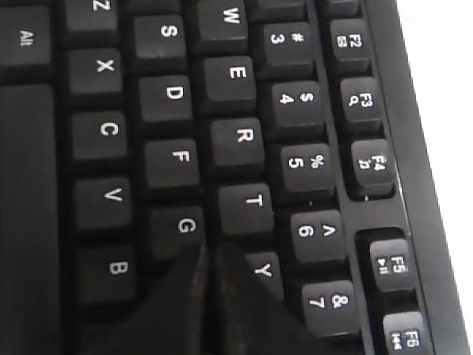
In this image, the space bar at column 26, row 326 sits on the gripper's left.
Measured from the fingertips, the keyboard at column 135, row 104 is six centimetres away.
